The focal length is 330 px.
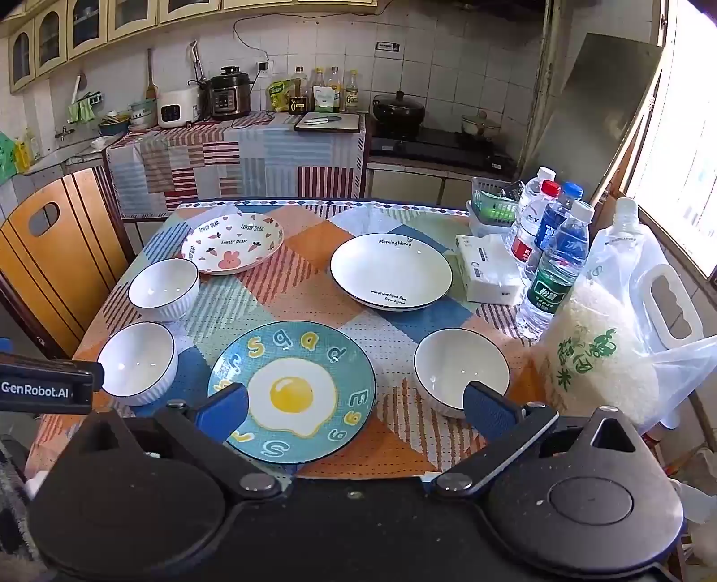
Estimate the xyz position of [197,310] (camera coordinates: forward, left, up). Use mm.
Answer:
(492, 250, 2)

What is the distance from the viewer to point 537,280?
1.409ft

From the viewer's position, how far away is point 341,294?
1.760 feet

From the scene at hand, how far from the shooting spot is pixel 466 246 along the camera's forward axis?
56.8cm

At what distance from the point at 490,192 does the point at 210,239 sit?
1.974 feet

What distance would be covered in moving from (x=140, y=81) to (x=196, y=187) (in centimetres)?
89.6

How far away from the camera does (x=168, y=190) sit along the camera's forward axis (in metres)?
1.410

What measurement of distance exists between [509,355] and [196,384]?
1.442 ft

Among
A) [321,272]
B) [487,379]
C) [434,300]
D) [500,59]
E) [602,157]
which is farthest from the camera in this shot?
[500,59]

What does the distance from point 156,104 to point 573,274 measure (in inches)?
80.11

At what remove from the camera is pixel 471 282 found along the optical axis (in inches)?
20.13

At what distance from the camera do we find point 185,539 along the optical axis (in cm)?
3.8

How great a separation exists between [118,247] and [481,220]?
2.840ft

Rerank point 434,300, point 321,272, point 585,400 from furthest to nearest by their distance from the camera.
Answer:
point 321,272 → point 434,300 → point 585,400

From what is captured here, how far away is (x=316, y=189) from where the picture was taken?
57.23 inches

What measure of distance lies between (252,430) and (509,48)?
2.012 metres

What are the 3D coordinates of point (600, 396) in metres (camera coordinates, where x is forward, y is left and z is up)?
(0.271, -0.254, -0.088)

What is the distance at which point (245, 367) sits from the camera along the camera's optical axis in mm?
410

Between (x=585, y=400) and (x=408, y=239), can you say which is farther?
(x=408, y=239)

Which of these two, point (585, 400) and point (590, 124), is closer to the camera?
point (585, 400)

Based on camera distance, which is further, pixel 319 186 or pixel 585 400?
pixel 319 186

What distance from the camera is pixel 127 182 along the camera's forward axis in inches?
53.10

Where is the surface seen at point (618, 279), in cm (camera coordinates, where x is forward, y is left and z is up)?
(29.3, -29.9, 3.7)
